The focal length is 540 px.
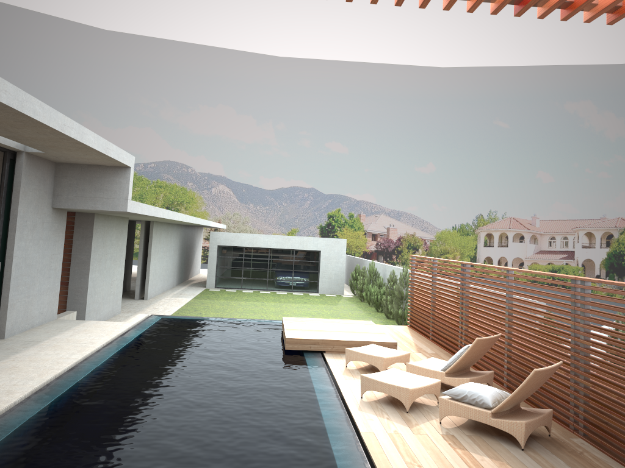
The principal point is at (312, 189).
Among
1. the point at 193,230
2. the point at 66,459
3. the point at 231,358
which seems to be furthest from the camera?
the point at 193,230

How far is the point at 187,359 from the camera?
8537 millimetres

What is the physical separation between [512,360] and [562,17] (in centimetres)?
628

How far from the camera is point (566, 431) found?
20.0 ft

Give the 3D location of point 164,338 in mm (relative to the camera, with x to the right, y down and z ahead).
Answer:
(-2778, 2814, 10122)

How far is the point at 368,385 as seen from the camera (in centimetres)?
687

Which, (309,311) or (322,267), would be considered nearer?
(309,311)

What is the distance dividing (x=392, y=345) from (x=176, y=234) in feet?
59.2

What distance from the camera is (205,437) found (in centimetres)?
533

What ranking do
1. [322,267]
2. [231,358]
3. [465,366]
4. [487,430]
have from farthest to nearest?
1. [322,267]
2. [231,358]
3. [465,366]
4. [487,430]

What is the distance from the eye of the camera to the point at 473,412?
5830mm

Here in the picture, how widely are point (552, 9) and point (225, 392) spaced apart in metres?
6.05

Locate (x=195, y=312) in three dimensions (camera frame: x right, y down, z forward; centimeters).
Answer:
(-384, 409, 1774)

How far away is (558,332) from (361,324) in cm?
554

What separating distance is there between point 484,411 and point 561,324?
160 centimetres

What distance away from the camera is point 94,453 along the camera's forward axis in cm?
481

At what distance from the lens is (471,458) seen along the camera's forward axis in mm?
5154

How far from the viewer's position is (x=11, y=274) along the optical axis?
30.8ft

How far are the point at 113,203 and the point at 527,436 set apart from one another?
862 cm

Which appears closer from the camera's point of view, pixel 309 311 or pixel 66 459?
pixel 66 459

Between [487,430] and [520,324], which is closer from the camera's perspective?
[487,430]

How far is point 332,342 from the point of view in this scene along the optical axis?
31.4 feet

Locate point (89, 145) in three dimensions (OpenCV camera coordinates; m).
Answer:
(-3.52, -0.69, 8.52)
